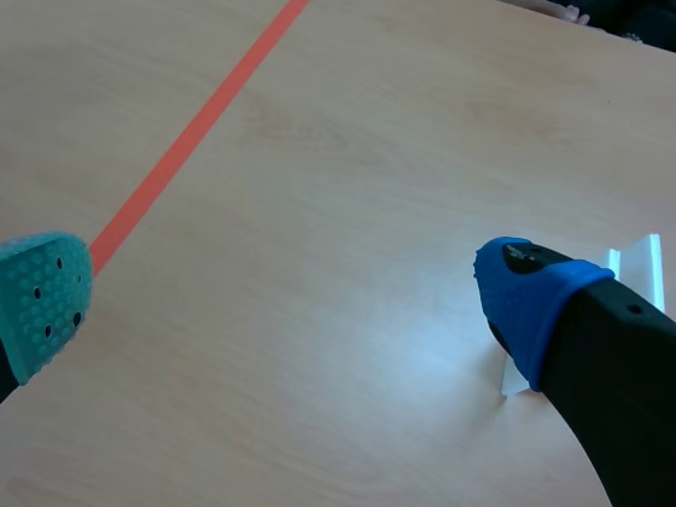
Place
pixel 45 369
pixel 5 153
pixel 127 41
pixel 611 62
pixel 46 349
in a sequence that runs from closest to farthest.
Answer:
pixel 46 349
pixel 45 369
pixel 5 153
pixel 127 41
pixel 611 62

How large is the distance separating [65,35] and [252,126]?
0.771 feet

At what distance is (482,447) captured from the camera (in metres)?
0.32

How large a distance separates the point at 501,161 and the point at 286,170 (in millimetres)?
199

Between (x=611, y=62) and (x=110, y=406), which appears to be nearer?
(x=110, y=406)

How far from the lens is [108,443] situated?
299 mm

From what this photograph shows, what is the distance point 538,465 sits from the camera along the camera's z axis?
12.54 inches

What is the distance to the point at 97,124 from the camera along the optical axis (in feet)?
1.38

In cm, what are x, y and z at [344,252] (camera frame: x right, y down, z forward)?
(0.5, -0.1, 37.9)

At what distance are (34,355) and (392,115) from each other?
407 millimetres

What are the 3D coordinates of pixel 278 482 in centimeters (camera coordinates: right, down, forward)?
(-3.8, 14.4, 29.8)

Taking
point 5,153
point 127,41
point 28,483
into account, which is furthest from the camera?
point 127,41

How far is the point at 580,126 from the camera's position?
1.536ft

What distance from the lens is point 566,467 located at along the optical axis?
1.049ft

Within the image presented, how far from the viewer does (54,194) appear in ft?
1.25

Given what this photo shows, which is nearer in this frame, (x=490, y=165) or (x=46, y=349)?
(x=46, y=349)

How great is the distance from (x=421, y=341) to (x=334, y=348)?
2.54 inches

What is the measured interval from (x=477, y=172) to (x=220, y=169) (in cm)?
23.0

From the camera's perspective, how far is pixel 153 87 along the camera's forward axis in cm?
44.8

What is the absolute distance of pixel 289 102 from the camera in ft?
1.48

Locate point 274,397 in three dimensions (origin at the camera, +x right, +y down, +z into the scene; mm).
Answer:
(-43, 98, 322)

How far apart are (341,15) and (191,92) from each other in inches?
7.81

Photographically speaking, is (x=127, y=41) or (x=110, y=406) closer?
(x=110, y=406)
